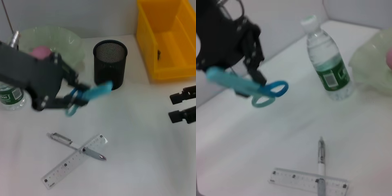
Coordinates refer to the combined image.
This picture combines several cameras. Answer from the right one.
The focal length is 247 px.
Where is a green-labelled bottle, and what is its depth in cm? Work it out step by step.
Position in the image: (327, 66)
Opposite edges: (306, 18), (345, 97)
Size in the image = √((345 − 306)² + (97 − 18)²) = 88 px
Physical size ≈ 18.3 cm
Distance from the camera = focal length × physical size / size in the image = 247 × 18.3 / 88 = 51.4 cm
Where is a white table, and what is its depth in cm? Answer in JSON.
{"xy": [287, 135], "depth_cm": 52.2}
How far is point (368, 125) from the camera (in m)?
0.44
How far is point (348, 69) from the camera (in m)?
0.61
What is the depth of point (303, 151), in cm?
46.5
